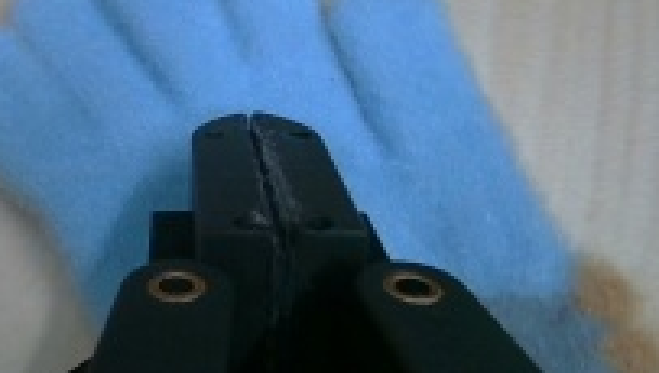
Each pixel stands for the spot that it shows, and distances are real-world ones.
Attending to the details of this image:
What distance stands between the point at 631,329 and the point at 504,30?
59 millimetres

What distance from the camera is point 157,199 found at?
0.305 feet

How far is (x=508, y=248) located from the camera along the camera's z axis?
10.5 cm

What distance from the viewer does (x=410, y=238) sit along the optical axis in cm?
10.1

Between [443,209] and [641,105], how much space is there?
65mm

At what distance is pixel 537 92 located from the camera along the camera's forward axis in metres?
0.143

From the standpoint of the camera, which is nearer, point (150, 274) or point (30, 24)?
point (150, 274)

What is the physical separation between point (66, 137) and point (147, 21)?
2.6 cm

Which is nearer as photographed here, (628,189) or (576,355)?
(576,355)

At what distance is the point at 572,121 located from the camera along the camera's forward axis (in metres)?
0.143

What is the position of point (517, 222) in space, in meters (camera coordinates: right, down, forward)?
(0.025, 0.005, 0.107)

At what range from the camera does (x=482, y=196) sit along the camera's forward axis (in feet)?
0.349

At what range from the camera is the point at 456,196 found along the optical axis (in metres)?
0.105

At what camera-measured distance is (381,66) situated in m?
0.116

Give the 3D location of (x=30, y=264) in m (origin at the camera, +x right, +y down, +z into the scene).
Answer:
(-0.046, 0.012, 0.103)

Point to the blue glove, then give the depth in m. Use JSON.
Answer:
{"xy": [264, 82], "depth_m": 0.109}

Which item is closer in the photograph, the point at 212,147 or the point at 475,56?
the point at 212,147
